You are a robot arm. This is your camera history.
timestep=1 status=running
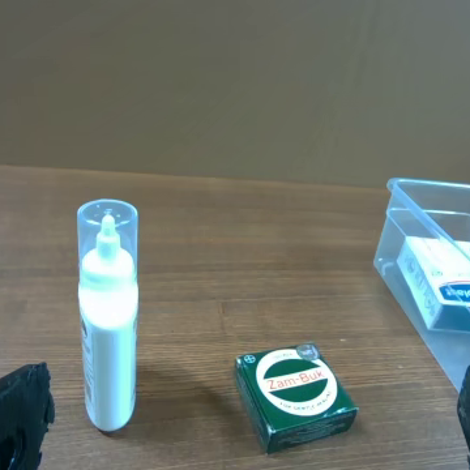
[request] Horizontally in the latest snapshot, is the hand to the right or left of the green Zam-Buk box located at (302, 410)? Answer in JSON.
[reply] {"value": "left"}
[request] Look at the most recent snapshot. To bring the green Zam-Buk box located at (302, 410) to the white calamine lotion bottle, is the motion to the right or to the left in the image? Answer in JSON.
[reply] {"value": "left"}
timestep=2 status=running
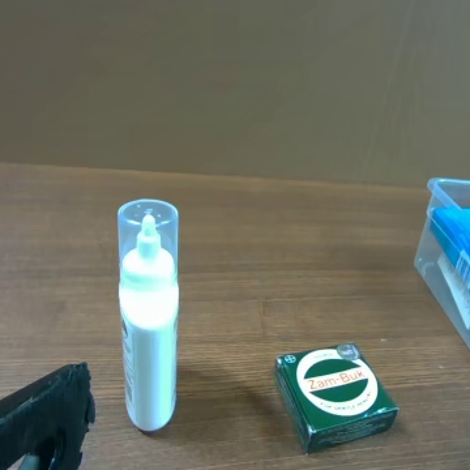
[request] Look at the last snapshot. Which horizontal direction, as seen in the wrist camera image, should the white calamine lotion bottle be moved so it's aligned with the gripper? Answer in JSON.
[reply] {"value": "right"}
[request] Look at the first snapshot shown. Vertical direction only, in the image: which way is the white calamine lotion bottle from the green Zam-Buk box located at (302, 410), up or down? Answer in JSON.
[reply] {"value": "up"}
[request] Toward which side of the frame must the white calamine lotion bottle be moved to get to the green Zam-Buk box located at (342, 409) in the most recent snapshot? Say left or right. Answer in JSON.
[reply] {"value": "right"}
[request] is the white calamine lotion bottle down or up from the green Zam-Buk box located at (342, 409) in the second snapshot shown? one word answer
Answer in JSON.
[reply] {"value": "up"}
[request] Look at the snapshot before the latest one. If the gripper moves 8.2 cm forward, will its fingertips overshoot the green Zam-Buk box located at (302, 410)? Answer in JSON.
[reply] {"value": false}
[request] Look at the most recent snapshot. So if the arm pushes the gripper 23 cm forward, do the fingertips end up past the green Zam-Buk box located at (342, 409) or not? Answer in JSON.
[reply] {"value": true}
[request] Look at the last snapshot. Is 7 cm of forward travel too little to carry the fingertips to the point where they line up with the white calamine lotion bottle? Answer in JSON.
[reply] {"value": true}
